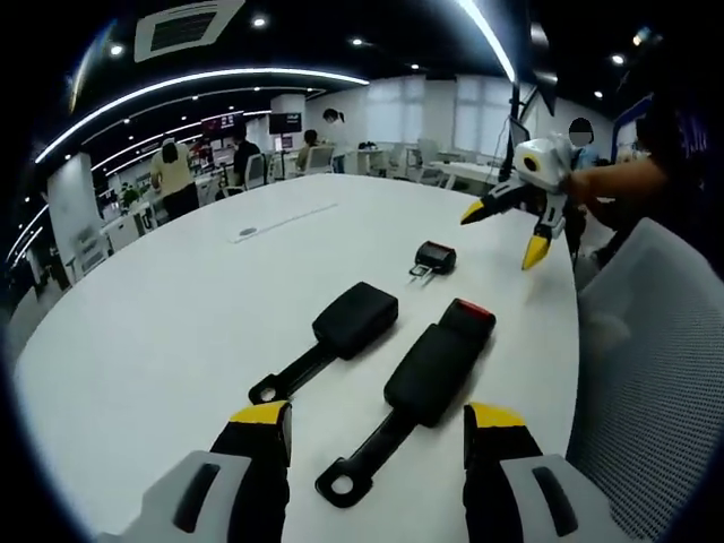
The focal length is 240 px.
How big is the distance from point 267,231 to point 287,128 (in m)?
2.88

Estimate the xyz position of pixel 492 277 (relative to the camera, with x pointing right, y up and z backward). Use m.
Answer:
(0.172, 0.017, -0.314)

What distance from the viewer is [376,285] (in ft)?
0.97

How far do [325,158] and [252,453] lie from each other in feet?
9.47

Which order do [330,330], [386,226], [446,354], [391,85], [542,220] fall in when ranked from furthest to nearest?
[391,85]
[386,226]
[542,220]
[330,330]
[446,354]

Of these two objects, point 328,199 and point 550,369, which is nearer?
point 550,369

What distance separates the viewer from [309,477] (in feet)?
0.40

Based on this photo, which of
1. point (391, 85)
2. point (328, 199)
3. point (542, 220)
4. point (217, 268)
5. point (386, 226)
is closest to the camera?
point (542, 220)

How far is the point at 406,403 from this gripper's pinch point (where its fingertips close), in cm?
4.6

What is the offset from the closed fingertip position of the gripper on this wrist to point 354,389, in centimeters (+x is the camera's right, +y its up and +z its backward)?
(-1.8, -2.2, -6.6)

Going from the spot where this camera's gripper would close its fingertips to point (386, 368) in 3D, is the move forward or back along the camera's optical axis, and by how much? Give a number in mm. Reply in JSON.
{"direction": "forward", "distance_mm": 84}

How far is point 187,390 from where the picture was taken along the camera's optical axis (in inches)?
6.38

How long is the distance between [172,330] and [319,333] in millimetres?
206

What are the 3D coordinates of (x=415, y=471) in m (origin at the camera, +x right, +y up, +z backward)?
(0.029, -0.122, -0.126)

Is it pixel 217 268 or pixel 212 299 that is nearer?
pixel 212 299

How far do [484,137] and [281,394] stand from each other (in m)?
4.57

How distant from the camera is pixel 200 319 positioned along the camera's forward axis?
0.24 meters

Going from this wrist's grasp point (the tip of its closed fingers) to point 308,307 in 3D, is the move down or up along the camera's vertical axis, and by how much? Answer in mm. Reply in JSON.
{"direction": "up", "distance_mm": 39}

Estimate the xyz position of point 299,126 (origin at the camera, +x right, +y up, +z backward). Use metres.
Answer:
(-1.002, 2.225, -2.602)

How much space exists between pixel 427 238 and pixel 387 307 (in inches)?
9.33

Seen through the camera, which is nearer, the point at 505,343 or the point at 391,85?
the point at 505,343

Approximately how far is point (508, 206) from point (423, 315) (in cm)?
22.1

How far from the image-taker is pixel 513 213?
0.60 m

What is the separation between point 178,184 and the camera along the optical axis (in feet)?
4.16

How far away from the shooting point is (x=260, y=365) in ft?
0.65

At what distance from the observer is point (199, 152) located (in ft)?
11.69

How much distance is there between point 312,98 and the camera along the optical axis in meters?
4.74
